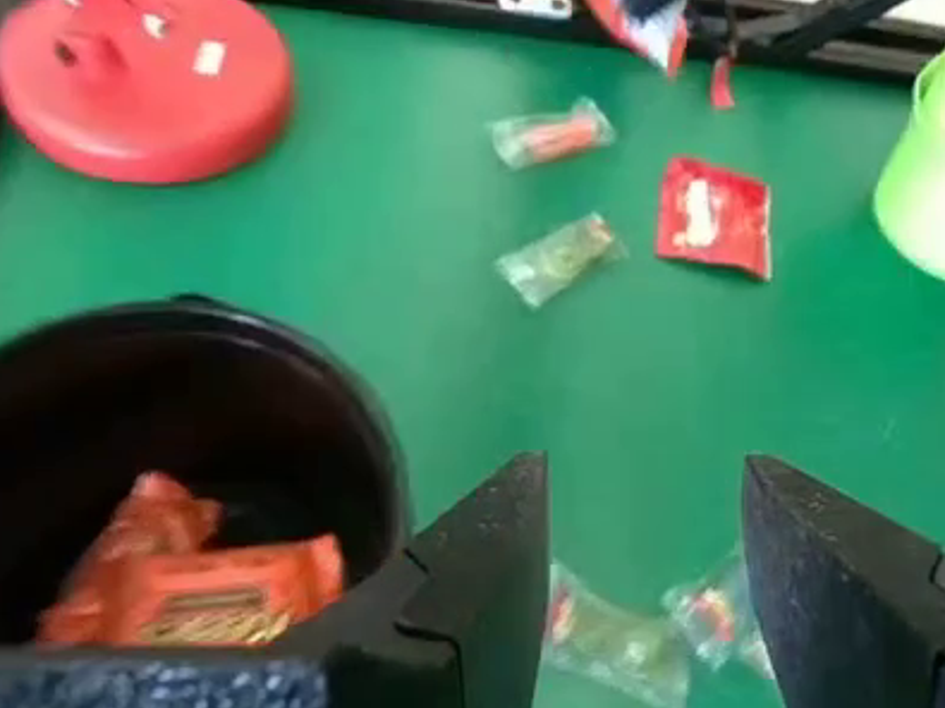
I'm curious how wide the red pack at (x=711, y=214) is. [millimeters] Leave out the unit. 72
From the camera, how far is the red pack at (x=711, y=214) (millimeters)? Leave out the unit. 490
